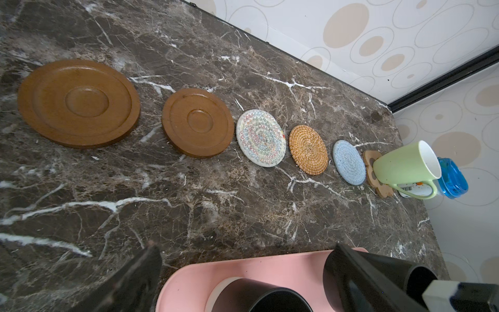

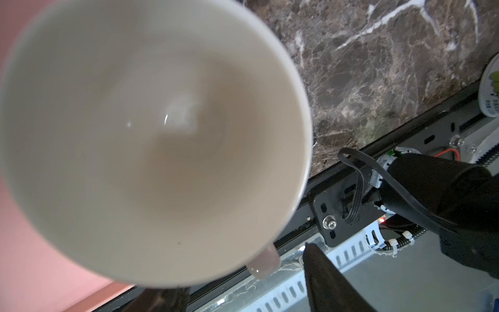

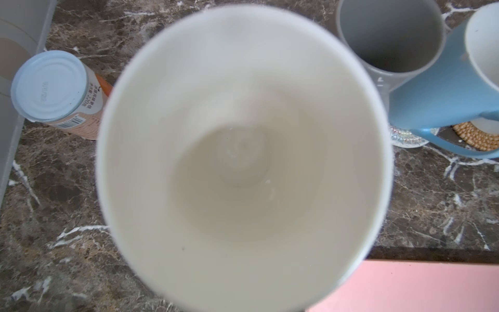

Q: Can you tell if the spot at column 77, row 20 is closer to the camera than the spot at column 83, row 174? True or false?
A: false
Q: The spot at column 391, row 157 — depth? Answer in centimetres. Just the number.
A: 4.6
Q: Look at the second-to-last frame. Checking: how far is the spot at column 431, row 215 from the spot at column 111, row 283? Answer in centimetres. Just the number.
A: 27.9
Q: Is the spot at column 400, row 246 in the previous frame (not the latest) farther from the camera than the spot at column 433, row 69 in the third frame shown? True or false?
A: true
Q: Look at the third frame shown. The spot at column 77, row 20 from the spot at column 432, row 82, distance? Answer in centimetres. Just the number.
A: 46.5
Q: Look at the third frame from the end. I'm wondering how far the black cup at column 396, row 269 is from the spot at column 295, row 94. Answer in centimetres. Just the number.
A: 34.4
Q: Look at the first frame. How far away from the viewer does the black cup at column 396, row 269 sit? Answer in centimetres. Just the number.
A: 18.3
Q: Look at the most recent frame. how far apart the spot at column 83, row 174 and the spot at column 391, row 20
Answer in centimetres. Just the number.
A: 37.2
